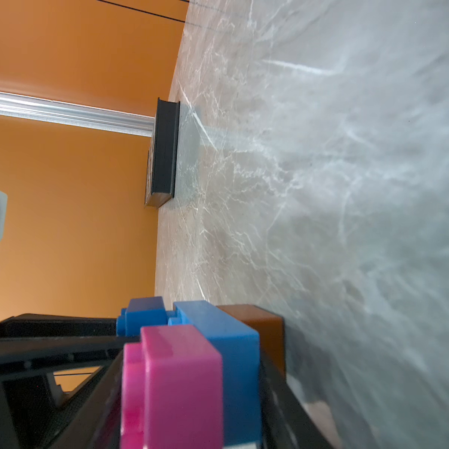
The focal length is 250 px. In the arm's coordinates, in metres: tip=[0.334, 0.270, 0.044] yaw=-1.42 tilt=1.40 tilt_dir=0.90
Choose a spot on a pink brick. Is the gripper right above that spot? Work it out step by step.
Pink brick: at (172, 384)
Where the gripper would land: (284, 359)
Error right in the image ≈ 0.033 m (as if seen from straight overhead; perspective puts the point's pixel left of the landing spot)
Error up in the image ≈ 0.000 m
Image right, in the arm's axes = (cos(yaw), sin(yaw)) = (cos(-1.42), sin(-1.42)) = (0.150, -0.989)
Image up, in the arm's axes = (-sin(yaw), cos(yaw)) = (0.989, 0.150)
Move = error right × image right + error up × image up = 0.033 × (0.150, -0.989) + 0.000 × (0.989, 0.150) = (0.005, -0.033) m
Target = tip + move = (0.334, 0.270) + (0.005, -0.033) = (0.339, 0.237) m
Distance to move = √(0.005² + (-0.033)²) = 0.033 m
Lined up (within 0.02 m)? 0.033 ≥ 0.02, so no
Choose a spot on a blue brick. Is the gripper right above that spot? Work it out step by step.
Blue brick: at (144, 312)
Where the gripper would land: (284, 359)
Error right in the image ≈ -0.036 m
Error up in the image ≈ 0.017 m
Image right, in the arm's axes = (cos(yaw), sin(yaw)) = (cos(-1.42), sin(-1.42)) = (0.150, -0.989)
Image up, in the arm's axes = (-sin(yaw), cos(yaw)) = (0.989, 0.150)
Move = error right × image right + error up × image up = -0.036 × (0.150, -0.989) + 0.017 × (0.989, 0.150) = (0.011, 0.038) m
Target = tip + move = (0.334, 0.270) + (0.011, 0.038) = (0.345, 0.308) m
Distance to move = √(0.011² + 0.038²) = 0.040 m
Lined up (within 0.02 m)? 0.040 ≥ 0.02, so no
